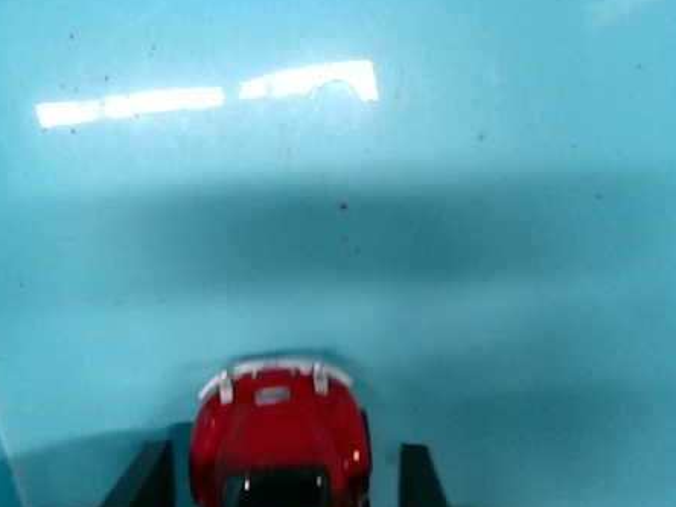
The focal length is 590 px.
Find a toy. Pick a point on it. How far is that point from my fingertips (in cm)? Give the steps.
Where the fingertips would meet: at (289, 474), depth ~ 16.4 cm
Toy: at (283, 494), depth ~ 12.7 cm
Ahead = object depth - fingertip depth = 12.7 - 16.4 = -3.7 cm
Right of the fingertips ~ 0.1 cm
Down from the fingertips ~ -0.9 cm
Total distance = sqrt(ahead**2 + right**2 + down**2) = sqrt((-3.7)**2 + 0.1**2 + (-0.9)**2) = 3.8 cm
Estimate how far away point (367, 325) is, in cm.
16.3
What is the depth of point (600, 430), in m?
0.172
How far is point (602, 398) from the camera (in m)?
0.170
